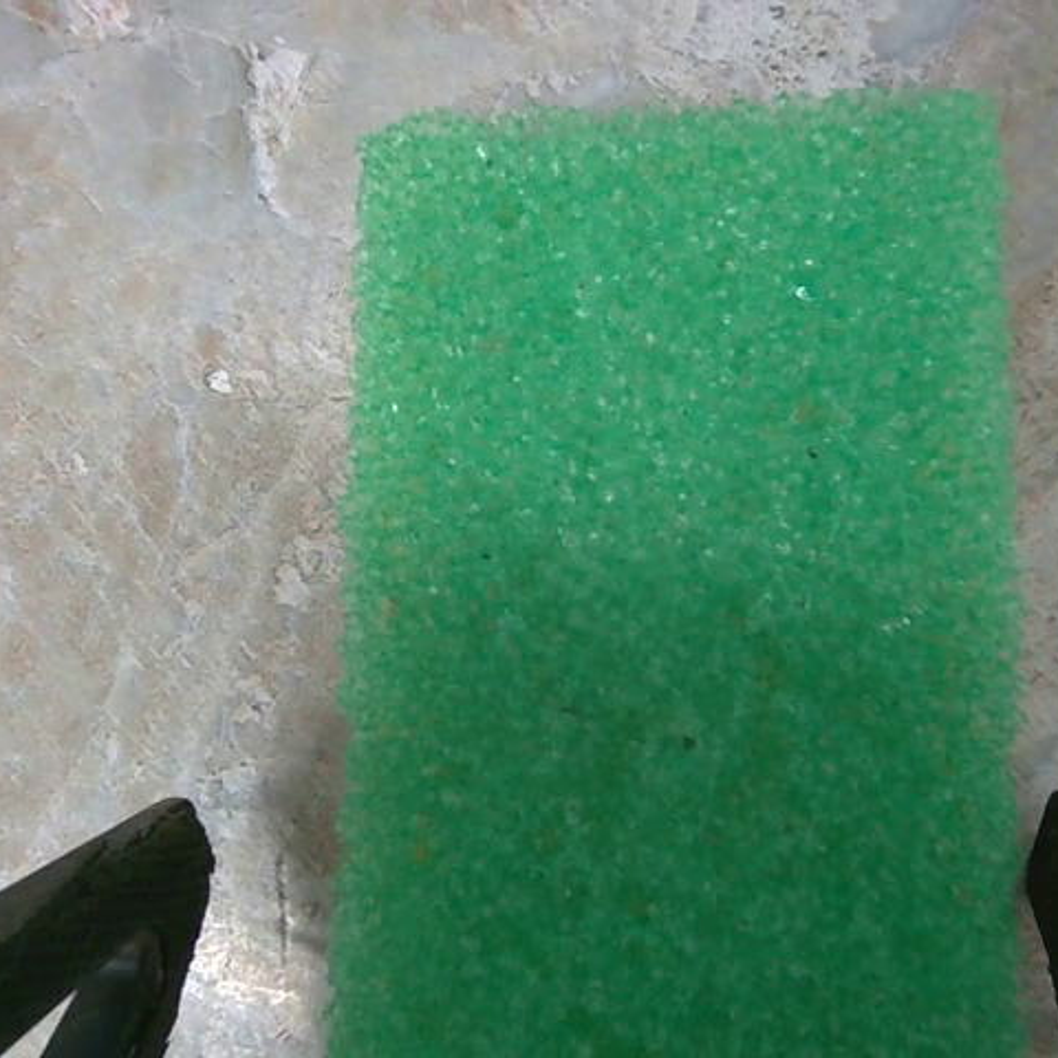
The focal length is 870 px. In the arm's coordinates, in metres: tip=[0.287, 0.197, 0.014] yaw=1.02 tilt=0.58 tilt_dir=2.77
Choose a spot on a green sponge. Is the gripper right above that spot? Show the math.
Green sponge: pixel (684, 605)
Spot straight below the gripper: (625, 832)
Offset right in the image ≈ 0.007 m
Offset up in the image ≈ 0.027 m
Image right, in the arm's axes = (cos(yaw), sin(yaw)) = (cos(1.02), sin(1.02)) = (0.523, 0.852)
Image up, in the arm's axes = (-sin(yaw), cos(yaw)) = (-0.852, 0.523)
Move = offset right · image right + offset up · image up = 0.007 · (0.523, 0.852) + 0.027 · (-0.852, 0.523) = (-0.019, 0.020) m
Goal = tip + move = (0.287, 0.197) + (-0.019, 0.020) = (0.268, 0.217) m
Length of the move = √((-0.019)² + 0.020²) = 0.028 m
Lined up (within 0.02 m)? 0.028 ≥ 0.02, so no
